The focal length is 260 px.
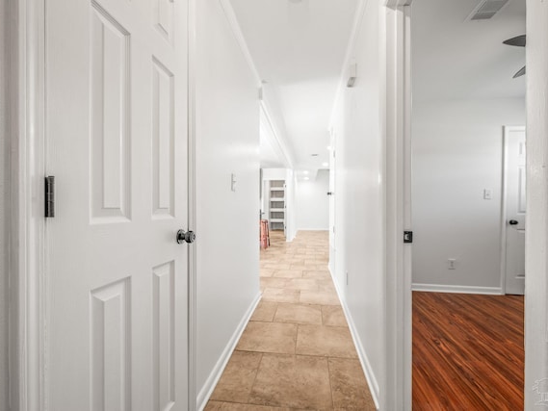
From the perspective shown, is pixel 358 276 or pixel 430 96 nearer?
pixel 358 276

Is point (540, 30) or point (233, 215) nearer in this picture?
point (540, 30)

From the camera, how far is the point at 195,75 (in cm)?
130

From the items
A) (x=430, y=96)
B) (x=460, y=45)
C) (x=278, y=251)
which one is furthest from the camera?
(x=278, y=251)

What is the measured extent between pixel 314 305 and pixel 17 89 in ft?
9.00

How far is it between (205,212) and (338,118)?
2.45 m

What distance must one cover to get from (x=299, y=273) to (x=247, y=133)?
97.7 inches

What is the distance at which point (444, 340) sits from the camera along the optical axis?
82.0 inches

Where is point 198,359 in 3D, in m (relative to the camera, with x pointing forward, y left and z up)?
(1.36, 0.39, -0.81)

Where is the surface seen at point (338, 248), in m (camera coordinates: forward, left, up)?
(3.32, -0.84, -0.56)

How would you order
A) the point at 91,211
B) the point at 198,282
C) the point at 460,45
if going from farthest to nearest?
the point at 460,45
the point at 198,282
the point at 91,211

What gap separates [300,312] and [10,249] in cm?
240

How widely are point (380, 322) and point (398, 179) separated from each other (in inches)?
28.5

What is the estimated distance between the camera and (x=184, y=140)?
3.98 ft

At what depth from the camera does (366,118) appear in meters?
1.71

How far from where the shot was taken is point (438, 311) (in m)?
2.66

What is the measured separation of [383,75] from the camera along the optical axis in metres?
1.27

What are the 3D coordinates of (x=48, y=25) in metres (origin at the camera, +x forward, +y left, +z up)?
(0.58, 0.50, 0.40)

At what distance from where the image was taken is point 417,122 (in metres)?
3.29

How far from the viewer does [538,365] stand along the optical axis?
41 centimetres

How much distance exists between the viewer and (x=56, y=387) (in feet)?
2.01

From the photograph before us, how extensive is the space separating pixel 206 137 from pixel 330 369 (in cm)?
166
